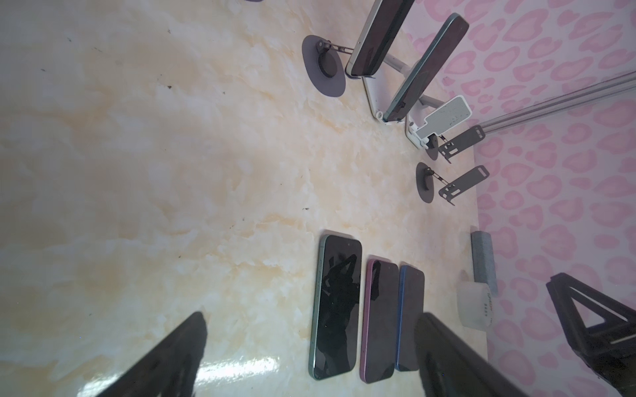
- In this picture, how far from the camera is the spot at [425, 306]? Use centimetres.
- 41.4 cm
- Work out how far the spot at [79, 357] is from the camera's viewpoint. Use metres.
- 0.136 m
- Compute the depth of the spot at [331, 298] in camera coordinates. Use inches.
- 10.3 in
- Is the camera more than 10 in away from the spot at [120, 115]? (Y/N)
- N
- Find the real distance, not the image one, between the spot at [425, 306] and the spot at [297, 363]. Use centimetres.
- 29.5 cm
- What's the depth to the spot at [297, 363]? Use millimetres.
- 229 mm
